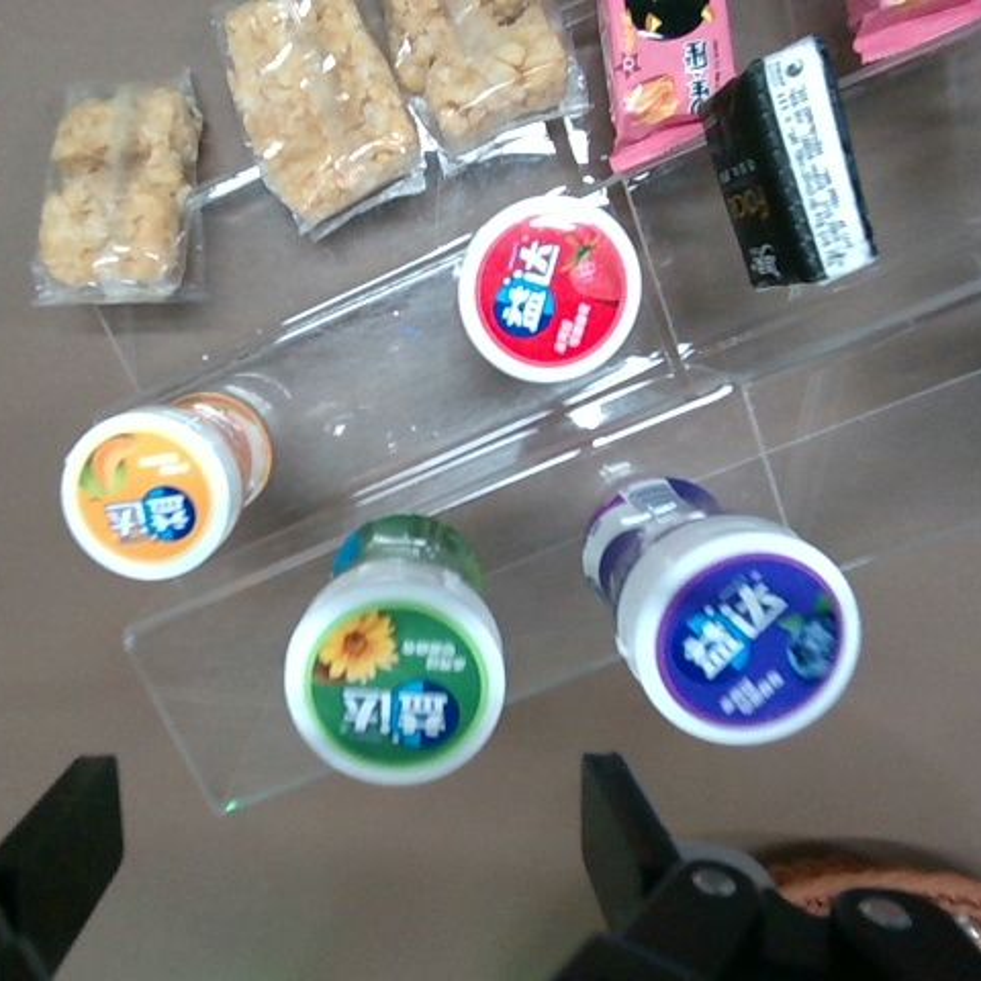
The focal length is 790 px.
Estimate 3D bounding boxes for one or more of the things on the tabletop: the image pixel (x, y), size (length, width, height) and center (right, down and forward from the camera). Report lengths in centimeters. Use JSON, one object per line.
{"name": "white plastic object", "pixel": [150, 493], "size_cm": [5.5, 5.3, 17.3], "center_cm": [-11.5, -1.4, 32.4]}

